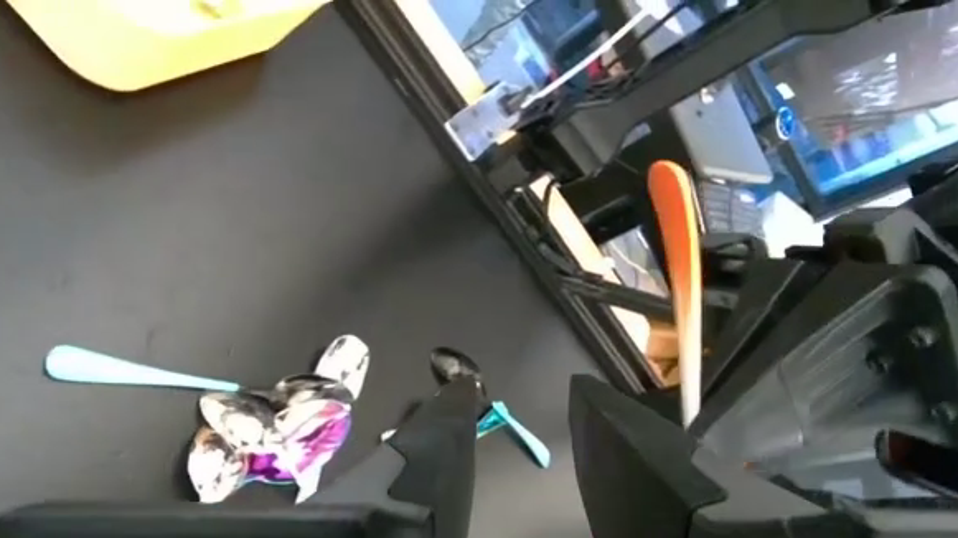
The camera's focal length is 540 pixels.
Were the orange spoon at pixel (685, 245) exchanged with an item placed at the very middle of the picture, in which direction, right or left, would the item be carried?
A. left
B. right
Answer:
B. right
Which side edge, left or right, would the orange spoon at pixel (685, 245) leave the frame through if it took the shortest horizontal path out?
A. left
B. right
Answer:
B. right
